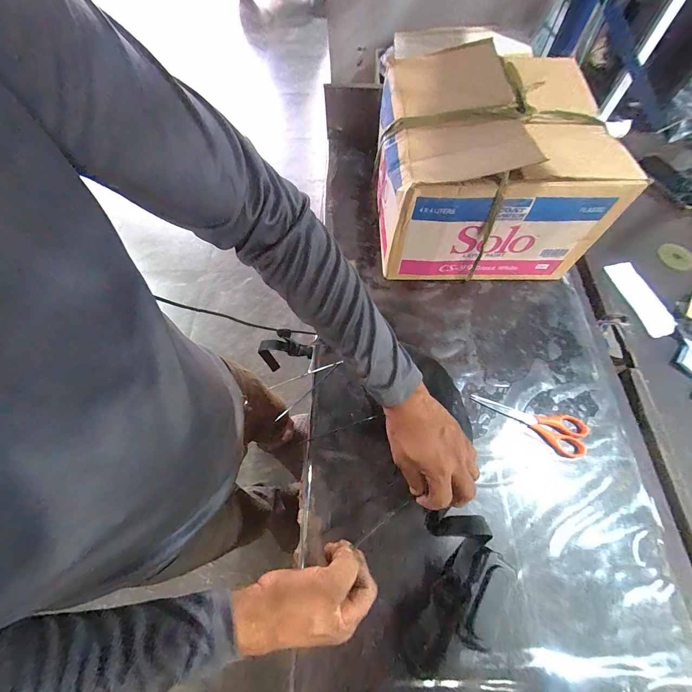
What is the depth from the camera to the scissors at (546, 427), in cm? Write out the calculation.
Edge pixels: (473, 394), (576, 458)
Physical span parallel to the image plane ≈ 19.8 cm
Apparent span = √((576 − 473)² + (458 − 394)²) = 121 px
Focal length ≈ 310 px
Depth = focal length × physical span ÷ apparent span = 310 × 19.8 ÷ 121 = 50.7 cm
